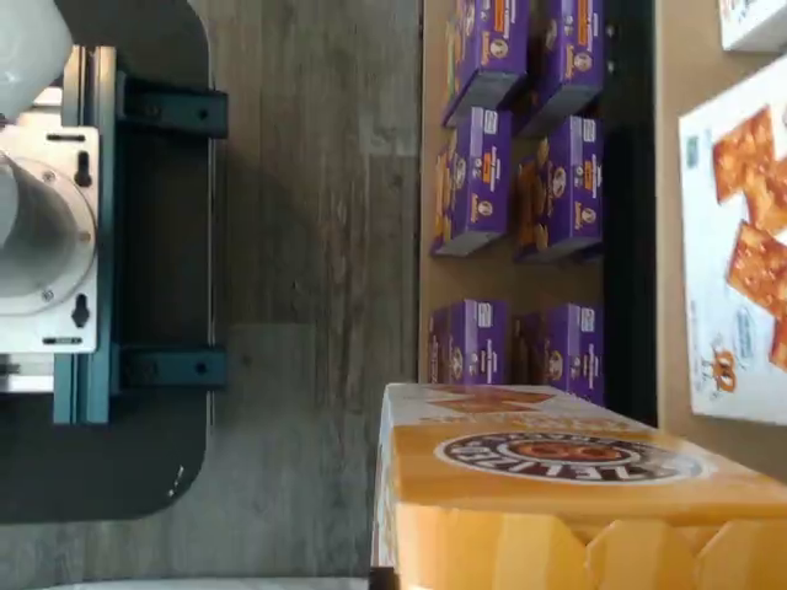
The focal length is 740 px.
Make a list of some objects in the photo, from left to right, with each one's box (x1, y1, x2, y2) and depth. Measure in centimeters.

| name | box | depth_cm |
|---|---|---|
| cardboard box | [432, 108, 512, 256] | 81.8 |
| purple snack box | [443, 0, 530, 127] | 83.1 |
| purple snack box | [448, 300, 508, 385] | 80.4 |
| cardboard box | [512, 304, 605, 406] | 83.8 |
| purple snack box | [515, 0, 605, 138] | 84.8 |
| cardboard box | [516, 117, 603, 262] | 86.9 |
| purple snack box | [544, 304, 605, 406] | 82.3 |
| cardboard box | [680, 58, 787, 424] | 31.9 |

